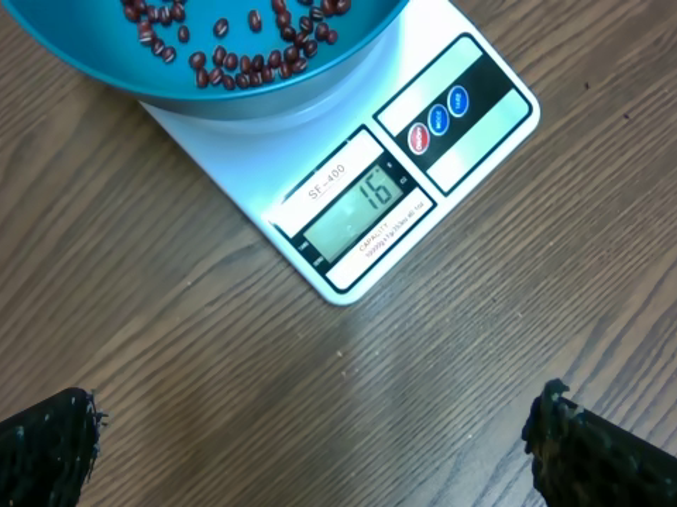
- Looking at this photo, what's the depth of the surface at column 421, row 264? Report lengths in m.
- The depth of the surface at column 421, row 264 is 0.246 m.
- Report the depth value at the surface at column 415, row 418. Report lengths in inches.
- Looking through the camera, the surface at column 415, row 418 is about 9.4 in away.
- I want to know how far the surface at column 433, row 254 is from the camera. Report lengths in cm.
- Measured from the camera, the surface at column 433, row 254 is 24.7 cm away.
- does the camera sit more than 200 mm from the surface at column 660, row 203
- yes
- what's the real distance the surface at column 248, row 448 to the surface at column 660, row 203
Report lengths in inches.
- Taking depth into account, the surface at column 248, row 448 and the surface at column 660, row 203 are 10.1 in apart.
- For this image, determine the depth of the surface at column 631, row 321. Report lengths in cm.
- The range from the camera to the surface at column 631, row 321 is 24.9 cm.
